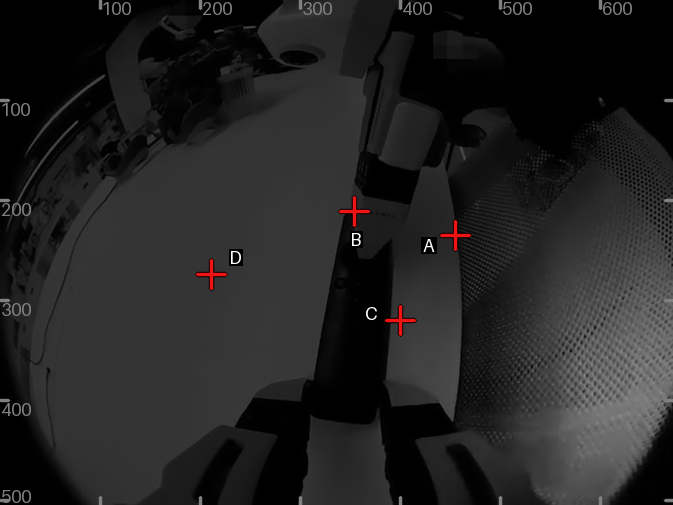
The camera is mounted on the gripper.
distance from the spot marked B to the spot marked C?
7.8 cm.
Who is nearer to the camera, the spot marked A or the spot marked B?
The spot marked B.
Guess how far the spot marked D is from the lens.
16.4 cm.
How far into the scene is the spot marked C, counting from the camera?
14.4 cm.
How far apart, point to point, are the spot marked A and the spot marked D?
21.9 cm.
